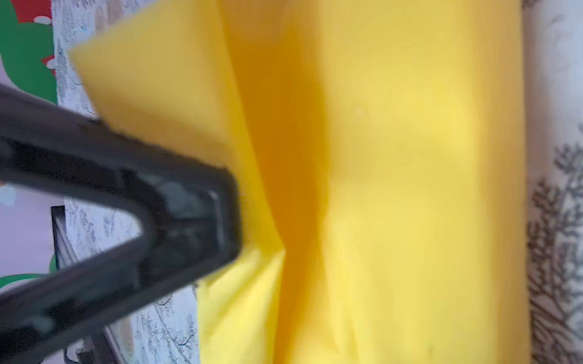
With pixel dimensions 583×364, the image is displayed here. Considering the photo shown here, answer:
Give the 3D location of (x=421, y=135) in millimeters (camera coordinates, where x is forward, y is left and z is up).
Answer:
(72, -23, 8)

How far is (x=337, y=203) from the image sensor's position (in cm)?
9.3

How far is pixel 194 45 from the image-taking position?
0.076 m

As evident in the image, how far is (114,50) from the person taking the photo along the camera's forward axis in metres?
0.076

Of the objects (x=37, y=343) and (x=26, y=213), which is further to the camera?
(x=26, y=213)

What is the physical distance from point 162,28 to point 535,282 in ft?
0.247

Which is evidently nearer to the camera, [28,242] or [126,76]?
[126,76]

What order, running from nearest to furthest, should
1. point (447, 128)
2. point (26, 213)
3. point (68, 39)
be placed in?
point (447, 128)
point (68, 39)
point (26, 213)

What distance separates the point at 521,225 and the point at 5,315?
0.267ft

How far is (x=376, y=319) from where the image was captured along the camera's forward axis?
0.284 ft

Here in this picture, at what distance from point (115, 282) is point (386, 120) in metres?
0.053

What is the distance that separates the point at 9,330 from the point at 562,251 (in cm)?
8.8

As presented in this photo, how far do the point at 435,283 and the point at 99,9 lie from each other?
31.8 centimetres

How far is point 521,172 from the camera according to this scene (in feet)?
0.206

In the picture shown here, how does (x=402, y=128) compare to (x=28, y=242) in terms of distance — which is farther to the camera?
(x=28, y=242)

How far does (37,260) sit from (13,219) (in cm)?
6.0

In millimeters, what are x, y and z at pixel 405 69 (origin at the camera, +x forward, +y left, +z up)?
(73, -21, 19)

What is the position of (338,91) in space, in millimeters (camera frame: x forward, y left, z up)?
(88, -10, 18)

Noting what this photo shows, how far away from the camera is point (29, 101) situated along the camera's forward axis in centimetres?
7.6

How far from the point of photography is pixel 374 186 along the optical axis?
0.083 meters

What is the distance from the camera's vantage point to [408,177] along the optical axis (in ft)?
0.248

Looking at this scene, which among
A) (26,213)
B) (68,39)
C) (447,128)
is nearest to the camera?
(447,128)

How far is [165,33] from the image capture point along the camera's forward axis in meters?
0.076
